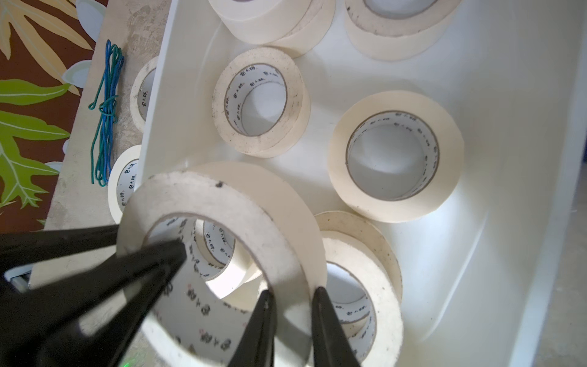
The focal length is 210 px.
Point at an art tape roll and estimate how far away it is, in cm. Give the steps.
Location: (263, 65)
Edges: (215, 124), (304, 84)
Size in the image = sqrt((304 - 215)^2 + (124 - 84)^2) = 98 px
Physical size: about 11.5 cm
Depth = focal length * physical size / size in the image = 210 * 11.5 / 98 = 24.6 cm
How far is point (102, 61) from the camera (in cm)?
38.2
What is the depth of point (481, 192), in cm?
17.5
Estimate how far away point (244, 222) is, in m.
0.09
